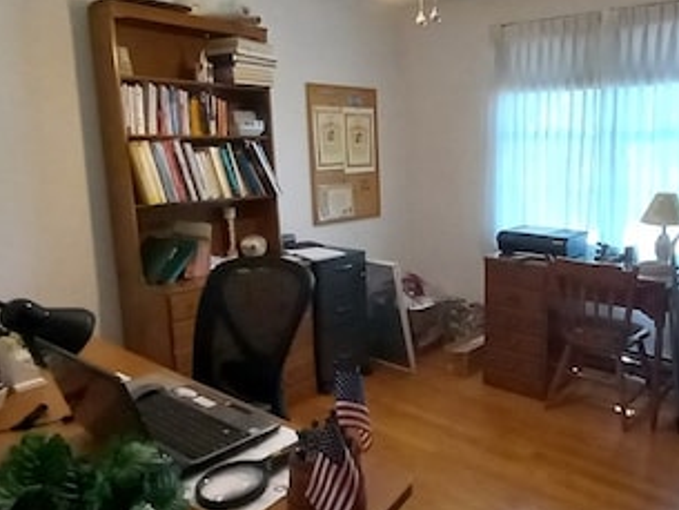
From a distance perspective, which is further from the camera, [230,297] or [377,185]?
[377,185]

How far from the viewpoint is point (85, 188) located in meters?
2.85

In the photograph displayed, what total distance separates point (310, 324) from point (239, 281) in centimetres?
125

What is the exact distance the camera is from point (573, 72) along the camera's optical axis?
2977 mm

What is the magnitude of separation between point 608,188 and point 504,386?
1297 millimetres

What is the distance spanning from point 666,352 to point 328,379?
188cm

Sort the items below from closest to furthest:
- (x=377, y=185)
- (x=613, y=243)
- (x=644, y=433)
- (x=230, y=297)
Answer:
(x=230, y=297) → (x=644, y=433) → (x=613, y=243) → (x=377, y=185)

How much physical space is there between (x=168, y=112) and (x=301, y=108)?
90cm

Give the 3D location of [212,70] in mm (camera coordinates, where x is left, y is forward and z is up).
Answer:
(588, 3007, 939)

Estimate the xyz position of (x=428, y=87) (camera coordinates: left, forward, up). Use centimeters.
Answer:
(-66, 385, 119)

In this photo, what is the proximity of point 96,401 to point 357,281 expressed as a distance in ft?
7.03

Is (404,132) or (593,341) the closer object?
(593,341)

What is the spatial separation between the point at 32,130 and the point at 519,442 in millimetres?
2534

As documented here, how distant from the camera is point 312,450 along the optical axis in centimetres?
98

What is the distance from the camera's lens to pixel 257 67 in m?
2.98

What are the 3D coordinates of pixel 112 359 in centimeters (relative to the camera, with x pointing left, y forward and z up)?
(66, 197, -32)

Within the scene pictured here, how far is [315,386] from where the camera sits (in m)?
3.24

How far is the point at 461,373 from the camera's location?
3346 millimetres

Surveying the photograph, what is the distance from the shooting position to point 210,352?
2060 millimetres

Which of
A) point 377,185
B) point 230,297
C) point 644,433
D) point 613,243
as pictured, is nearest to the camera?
point 230,297

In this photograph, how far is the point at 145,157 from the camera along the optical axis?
109 inches

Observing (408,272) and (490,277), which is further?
(408,272)

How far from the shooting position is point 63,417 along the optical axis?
1.59m
